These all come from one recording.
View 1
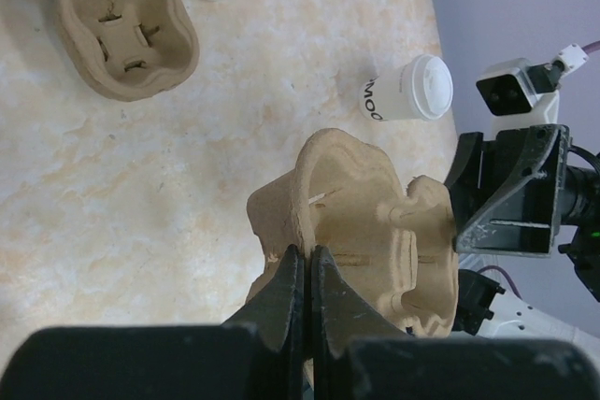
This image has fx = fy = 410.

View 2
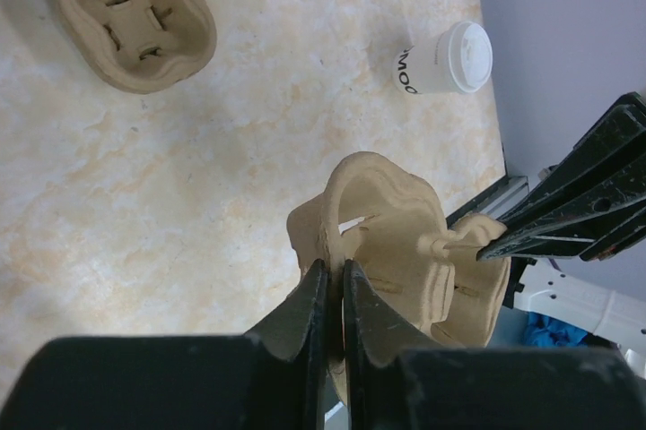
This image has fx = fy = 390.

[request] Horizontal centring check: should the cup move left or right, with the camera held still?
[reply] left
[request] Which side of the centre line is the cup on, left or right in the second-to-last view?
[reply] right
